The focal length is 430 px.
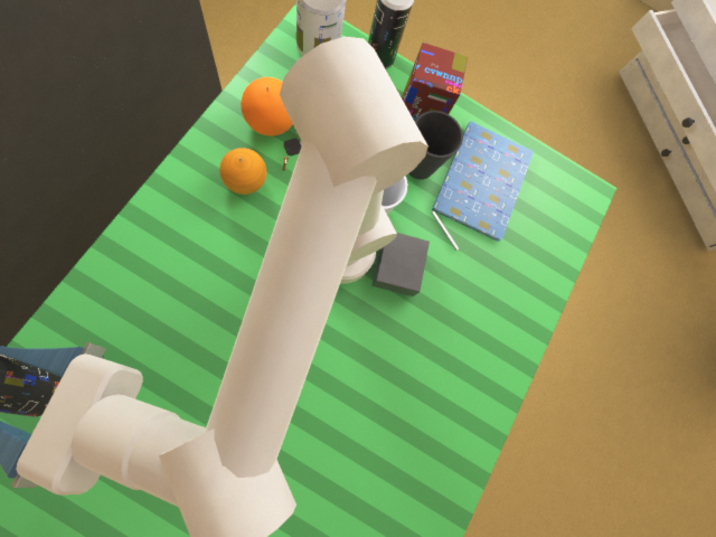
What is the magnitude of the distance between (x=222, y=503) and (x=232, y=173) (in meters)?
0.439

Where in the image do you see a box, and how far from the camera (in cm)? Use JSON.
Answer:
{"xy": [402, 265], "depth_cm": 62.0}

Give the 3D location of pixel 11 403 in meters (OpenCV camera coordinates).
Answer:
(-0.346, 0.135, 0.427)

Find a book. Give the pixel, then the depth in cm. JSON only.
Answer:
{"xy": [483, 181], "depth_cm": 70.6}

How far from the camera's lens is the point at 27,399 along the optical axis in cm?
43.8

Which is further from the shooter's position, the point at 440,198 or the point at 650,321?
the point at 650,321

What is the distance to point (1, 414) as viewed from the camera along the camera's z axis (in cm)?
53.8

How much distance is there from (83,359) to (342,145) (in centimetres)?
30.4

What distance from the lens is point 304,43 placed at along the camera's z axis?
687mm

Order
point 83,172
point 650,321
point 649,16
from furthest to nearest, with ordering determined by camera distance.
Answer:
point 650,321
point 649,16
point 83,172

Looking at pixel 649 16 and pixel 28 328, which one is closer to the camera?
pixel 28 328

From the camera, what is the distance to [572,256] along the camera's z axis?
0.708 metres

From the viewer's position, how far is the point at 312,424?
0.588 m

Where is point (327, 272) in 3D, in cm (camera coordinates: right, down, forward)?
(-2.0, 0.3, 27.5)

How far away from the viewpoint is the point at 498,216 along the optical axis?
2.280 ft

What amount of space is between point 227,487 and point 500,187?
1.981ft

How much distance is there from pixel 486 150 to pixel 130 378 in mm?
617

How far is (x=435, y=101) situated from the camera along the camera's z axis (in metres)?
0.634

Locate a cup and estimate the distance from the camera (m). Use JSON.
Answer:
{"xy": [437, 140], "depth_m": 0.674}

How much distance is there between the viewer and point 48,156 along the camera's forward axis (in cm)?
80.6
